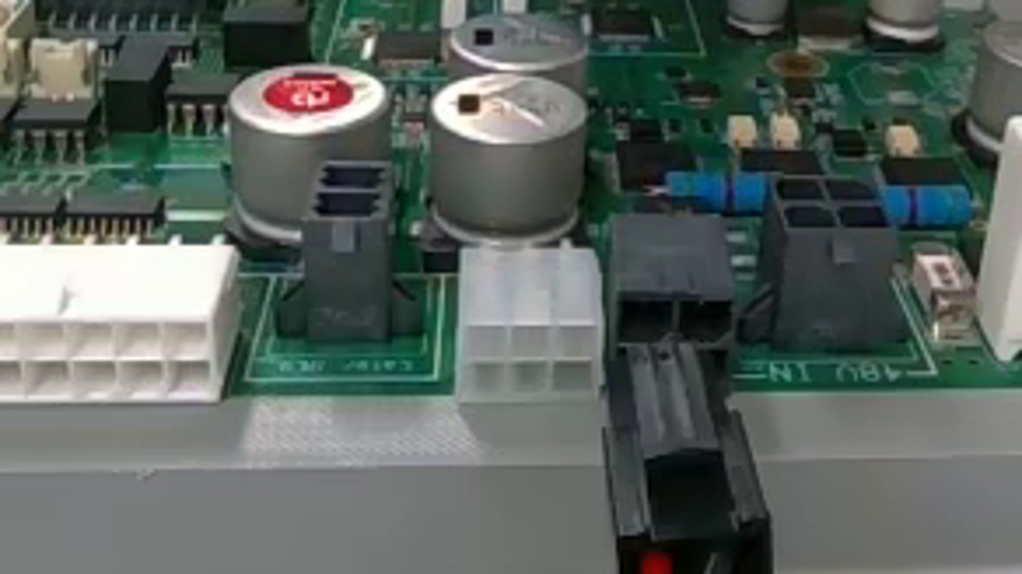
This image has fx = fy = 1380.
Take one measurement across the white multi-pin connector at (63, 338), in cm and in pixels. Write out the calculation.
Physical size ≈ 1.6 cm
Edge pixels: (63, 246), (63, 404)
Size in the image = 404 − 246 = 158 px
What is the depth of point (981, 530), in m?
0.136
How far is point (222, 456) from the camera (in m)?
0.123
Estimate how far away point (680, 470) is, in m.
0.117
